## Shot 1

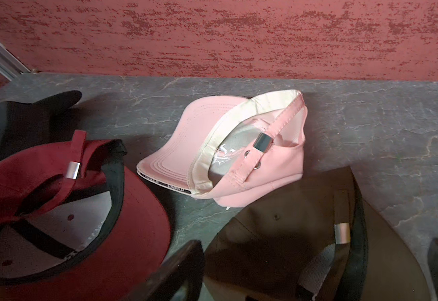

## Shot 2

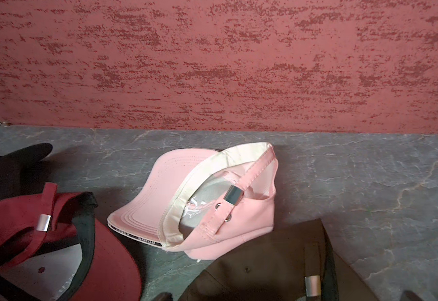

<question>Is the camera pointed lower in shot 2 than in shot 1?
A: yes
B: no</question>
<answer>B</answer>
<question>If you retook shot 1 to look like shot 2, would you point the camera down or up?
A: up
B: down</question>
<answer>A</answer>
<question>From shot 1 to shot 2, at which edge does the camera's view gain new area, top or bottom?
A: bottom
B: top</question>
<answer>B</answer>
